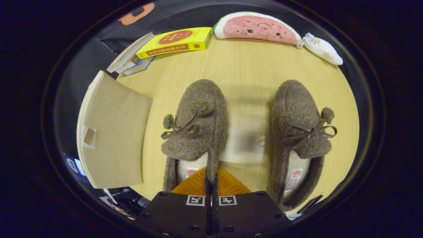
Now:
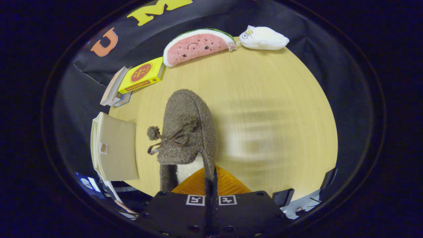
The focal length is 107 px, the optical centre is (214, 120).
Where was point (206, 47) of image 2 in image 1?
[277, 33]
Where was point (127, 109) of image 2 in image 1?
[141, 78]
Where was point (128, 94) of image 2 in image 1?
[147, 60]
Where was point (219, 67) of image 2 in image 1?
[289, 58]
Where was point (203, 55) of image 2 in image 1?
[268, 40]
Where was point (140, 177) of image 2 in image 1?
[144, 181]
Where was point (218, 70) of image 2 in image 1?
[290, 61]
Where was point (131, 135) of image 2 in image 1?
[140, 117]
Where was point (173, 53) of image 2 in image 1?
[237, 24]
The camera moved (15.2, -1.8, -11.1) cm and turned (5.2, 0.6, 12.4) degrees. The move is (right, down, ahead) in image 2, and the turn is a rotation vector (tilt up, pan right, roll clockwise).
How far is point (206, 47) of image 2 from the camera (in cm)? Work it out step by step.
In image 1: (277, 33)
Lens distortion: too large to triangulate
Depth by eye ≈ 30.3 cm
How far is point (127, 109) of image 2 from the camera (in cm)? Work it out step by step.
In image 1: (141, 78)
Lens distortion: too large to triangulate
Depth by eye ≈ 40.0 cm
